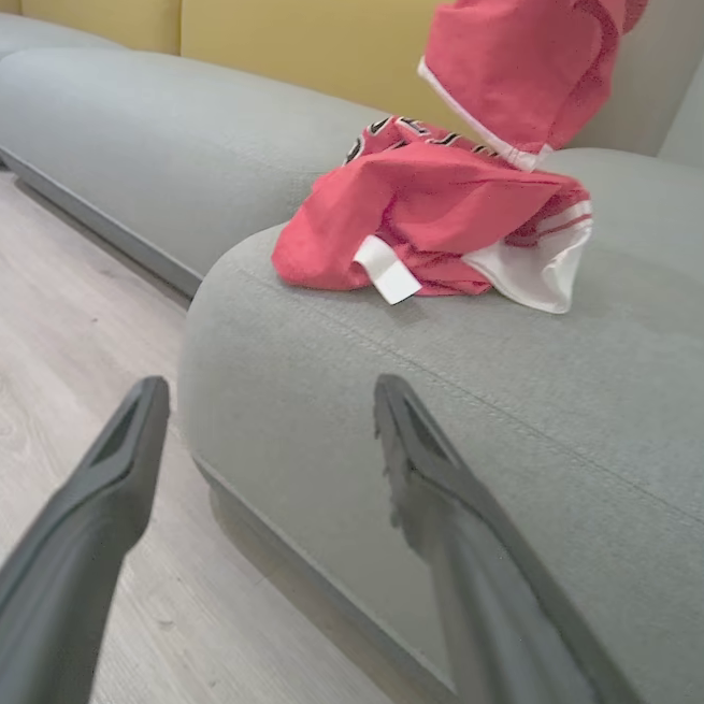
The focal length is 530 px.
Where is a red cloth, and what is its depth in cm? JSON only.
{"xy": [425, 190], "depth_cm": 40.1}
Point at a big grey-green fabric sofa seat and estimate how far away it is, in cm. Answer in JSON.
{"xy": [663, 418], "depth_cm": 33.5}
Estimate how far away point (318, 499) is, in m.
0.446
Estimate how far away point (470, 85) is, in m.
0.374
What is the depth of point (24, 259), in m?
1.162
